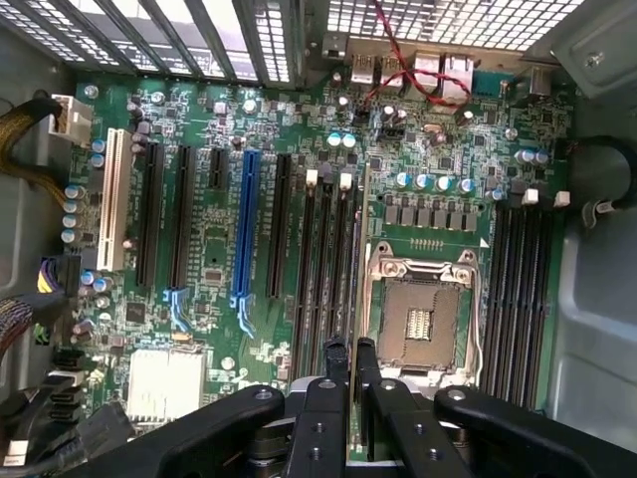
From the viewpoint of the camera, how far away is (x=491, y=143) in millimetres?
255

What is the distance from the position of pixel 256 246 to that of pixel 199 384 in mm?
94

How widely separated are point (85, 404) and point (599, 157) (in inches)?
13.97

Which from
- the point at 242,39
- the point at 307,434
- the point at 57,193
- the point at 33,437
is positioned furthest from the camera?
the point at 57,193

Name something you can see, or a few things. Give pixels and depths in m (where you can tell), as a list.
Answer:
- ram (359, 250)
- processor socket (418, 318): 0.254 m

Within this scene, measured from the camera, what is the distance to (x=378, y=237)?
0.832ft

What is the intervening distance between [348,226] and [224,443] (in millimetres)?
177

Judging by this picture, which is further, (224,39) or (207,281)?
(207,281)

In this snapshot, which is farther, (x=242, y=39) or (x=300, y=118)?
(x=300, y=118)

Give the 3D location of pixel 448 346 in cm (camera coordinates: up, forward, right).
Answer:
(-6.7, 25.4, 8.5)

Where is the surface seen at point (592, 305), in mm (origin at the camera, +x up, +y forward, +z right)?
(-37, 231, 164)

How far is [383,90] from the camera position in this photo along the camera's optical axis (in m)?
0.246

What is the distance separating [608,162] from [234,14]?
0.218m

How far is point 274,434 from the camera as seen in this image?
9.8 cm

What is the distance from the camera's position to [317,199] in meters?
0.248

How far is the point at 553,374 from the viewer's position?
9.99 inches

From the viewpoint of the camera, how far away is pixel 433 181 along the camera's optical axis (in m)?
0.254

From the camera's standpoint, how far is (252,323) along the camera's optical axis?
0.830 ft
